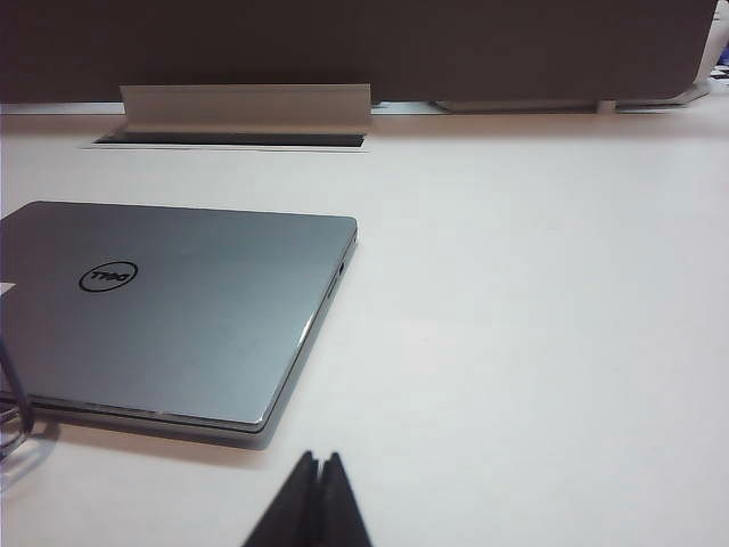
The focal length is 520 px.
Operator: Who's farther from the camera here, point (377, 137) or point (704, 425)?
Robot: point (377, 137)
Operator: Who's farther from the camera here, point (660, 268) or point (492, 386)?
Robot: point (660, 268)
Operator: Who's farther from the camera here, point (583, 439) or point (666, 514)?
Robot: point (583, 439)
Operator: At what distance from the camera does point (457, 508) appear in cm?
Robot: 23.5
